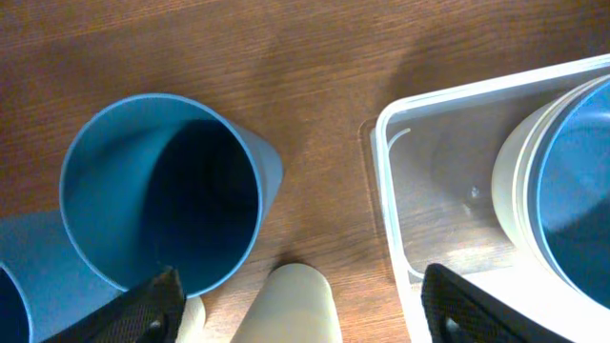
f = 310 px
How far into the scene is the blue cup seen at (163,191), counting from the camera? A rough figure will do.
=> 215mm
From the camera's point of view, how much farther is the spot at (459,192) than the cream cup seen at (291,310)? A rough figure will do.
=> 88mm
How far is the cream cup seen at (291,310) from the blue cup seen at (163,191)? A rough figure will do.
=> 118mm
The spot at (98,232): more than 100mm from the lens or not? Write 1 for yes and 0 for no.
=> 1
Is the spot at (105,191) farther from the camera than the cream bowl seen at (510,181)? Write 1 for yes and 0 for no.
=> 0
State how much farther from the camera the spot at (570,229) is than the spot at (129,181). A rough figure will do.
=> 78mm
